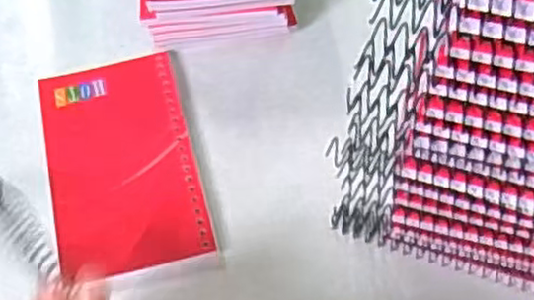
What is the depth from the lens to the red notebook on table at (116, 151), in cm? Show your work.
Opposite edges: (97, 67), (142, 271)
Physical size across the view ≈ 11.6 cm
Size in the image = sqrt((142 - 97)^2 + (271 - 67)^2) = 209 px
Focal length ≈ 700 px
Distance from the camera = focal length * physical size / size in the image = 700 * 11.6 / 209 = 38.9 cm
